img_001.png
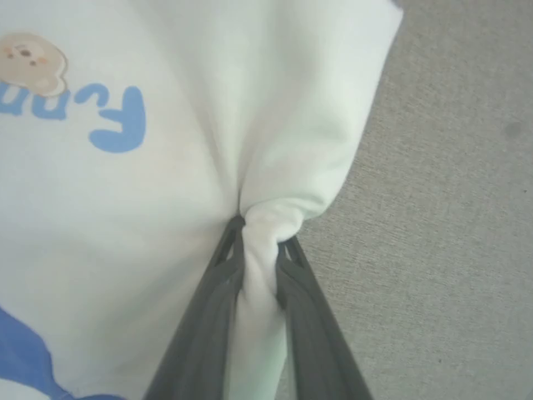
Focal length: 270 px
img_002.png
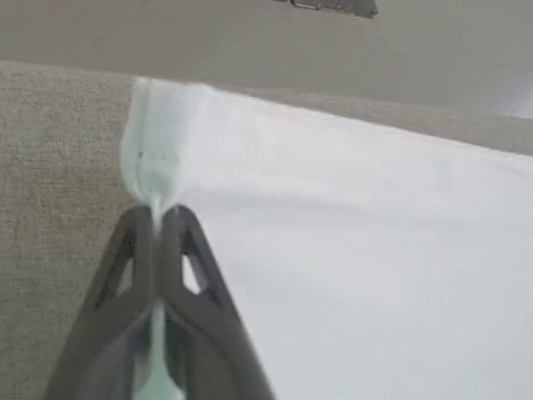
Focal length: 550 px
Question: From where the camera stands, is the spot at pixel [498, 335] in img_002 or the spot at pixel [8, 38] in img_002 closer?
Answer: the spot at pixel [498, 335] in img_002

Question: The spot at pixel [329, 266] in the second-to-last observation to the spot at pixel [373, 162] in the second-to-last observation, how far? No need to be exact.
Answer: 7 cm

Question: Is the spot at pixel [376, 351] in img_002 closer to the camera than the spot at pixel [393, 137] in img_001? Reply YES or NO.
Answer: NO

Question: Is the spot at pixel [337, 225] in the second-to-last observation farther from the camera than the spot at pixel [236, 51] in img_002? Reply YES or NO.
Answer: NO

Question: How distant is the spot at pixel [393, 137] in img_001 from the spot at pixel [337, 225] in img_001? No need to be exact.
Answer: 6 cm

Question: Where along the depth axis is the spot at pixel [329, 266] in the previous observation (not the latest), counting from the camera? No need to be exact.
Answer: 16 cm

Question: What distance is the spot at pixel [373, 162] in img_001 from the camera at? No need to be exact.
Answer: 17 cm

